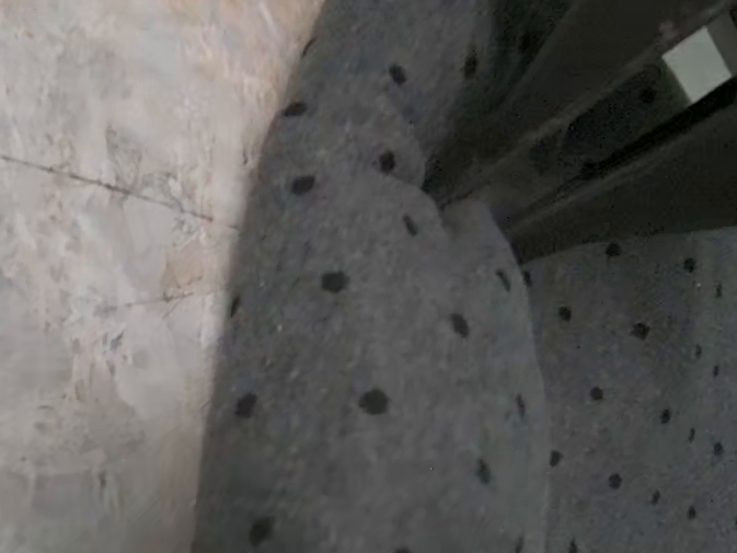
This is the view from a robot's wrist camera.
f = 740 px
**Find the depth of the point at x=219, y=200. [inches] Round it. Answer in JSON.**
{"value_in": 6}

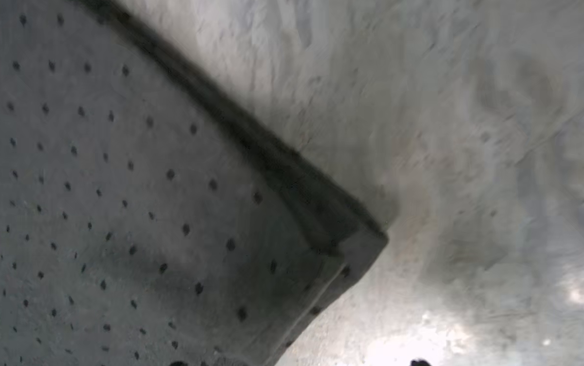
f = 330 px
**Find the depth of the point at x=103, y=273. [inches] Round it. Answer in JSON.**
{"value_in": 7}

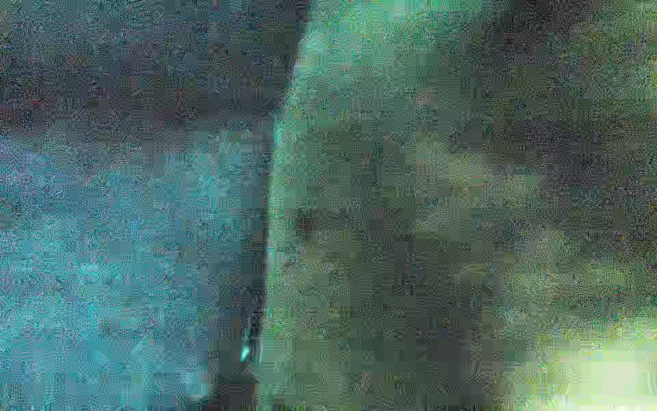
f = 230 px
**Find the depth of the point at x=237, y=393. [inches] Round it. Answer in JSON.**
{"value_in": 2}

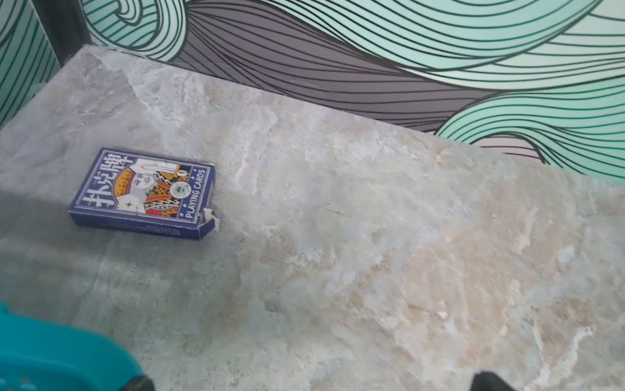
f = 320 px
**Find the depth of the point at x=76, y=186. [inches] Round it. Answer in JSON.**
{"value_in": 10}

